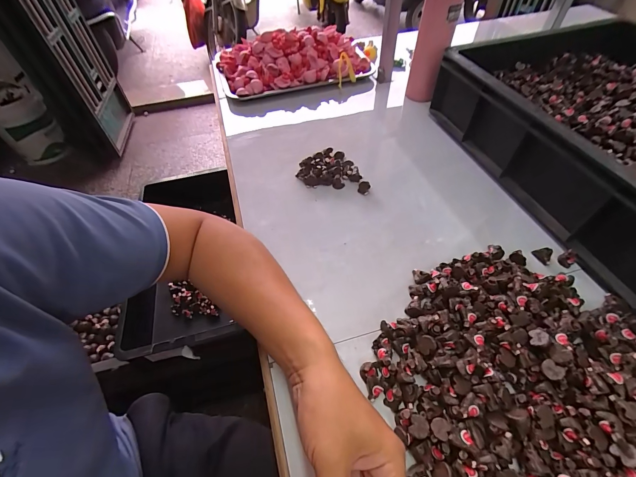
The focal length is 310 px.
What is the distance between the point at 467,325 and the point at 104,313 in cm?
84.7

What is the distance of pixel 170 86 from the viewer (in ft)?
7.685

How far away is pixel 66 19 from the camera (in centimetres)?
144.2

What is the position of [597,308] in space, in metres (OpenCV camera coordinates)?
(0.328, 0.082, 0.360)

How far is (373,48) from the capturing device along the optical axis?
2.570ft

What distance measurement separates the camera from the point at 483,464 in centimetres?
26.4

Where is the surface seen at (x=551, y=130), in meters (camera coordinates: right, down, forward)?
(0.300, -0.139, 0.393)

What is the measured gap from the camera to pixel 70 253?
0.813 feet

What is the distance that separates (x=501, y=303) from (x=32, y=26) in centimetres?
187.5

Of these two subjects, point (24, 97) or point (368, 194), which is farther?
point (24, 97)

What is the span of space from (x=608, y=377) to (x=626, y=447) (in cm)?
5.5

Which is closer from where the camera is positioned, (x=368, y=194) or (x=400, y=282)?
(x=400, y=282)

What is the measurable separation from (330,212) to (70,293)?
327mm

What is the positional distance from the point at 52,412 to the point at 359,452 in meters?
0.239

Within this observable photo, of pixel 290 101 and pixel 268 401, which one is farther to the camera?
pixel 290 101

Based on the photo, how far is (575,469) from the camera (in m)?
0.262

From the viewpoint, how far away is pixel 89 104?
60.56 inches

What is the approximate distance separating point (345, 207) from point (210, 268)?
22.8cm

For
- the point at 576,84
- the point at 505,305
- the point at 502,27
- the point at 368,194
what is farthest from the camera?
the point at 502,27

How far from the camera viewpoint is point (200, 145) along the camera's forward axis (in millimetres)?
1748

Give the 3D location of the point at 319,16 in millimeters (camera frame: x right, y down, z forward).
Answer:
(8, -1625, 2247)

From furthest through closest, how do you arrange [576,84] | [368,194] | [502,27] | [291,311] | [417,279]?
[502,27] > [576,84] > [368,194] > [417,279] > [291,311]

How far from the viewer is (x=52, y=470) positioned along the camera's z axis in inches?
9.14
